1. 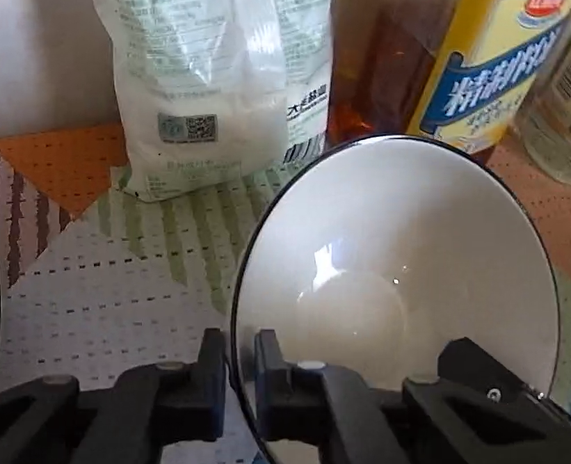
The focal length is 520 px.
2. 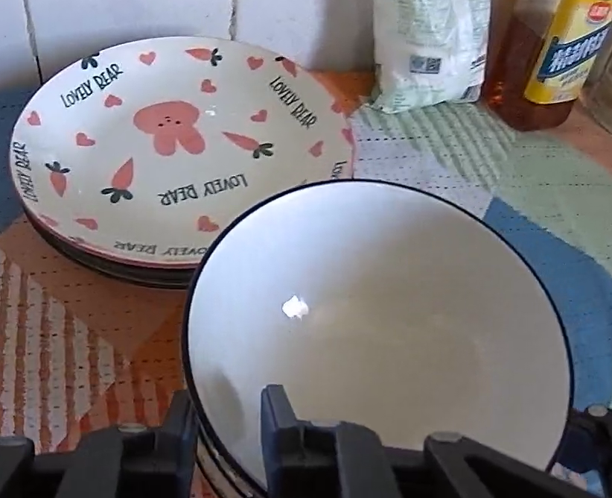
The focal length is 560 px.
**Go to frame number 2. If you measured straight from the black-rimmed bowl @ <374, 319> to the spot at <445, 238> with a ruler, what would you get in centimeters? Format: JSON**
{"result_cm": 3.8}

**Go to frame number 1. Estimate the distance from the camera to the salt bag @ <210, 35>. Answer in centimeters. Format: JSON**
{"result_cm": 17.8}

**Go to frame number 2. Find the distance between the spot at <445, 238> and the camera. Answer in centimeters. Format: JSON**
{"result_cm": 19.1}

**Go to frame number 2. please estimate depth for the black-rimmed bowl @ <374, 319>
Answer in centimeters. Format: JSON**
{"result_cm": 19.6}

